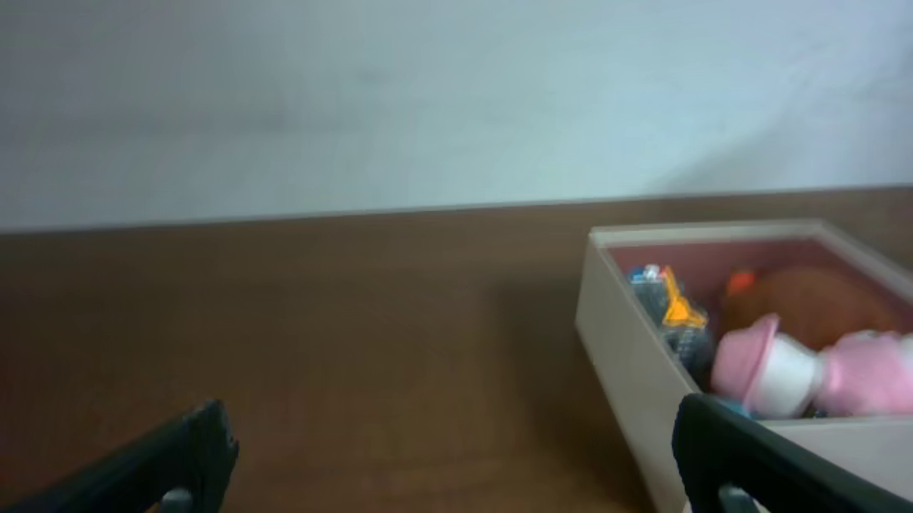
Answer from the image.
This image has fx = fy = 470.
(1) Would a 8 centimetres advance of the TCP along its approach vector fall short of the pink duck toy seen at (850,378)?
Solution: Yep.
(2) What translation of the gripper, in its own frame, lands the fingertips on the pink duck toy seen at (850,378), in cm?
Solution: Right 21.1 centimetres, down 9.4 centimetres, forward 12.2 centimetres.
